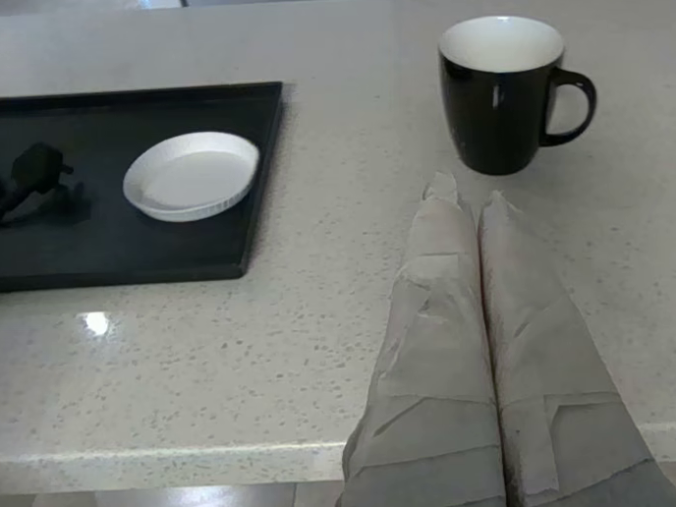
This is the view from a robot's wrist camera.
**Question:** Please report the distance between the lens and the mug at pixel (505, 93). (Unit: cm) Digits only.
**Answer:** 42

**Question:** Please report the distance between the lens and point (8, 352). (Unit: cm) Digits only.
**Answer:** 41

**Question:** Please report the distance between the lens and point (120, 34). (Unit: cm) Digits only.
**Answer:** 71

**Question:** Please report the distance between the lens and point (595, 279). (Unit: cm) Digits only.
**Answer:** 38

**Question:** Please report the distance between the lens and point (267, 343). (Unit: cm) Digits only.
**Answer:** 39

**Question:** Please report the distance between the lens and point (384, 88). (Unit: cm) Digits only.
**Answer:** 57

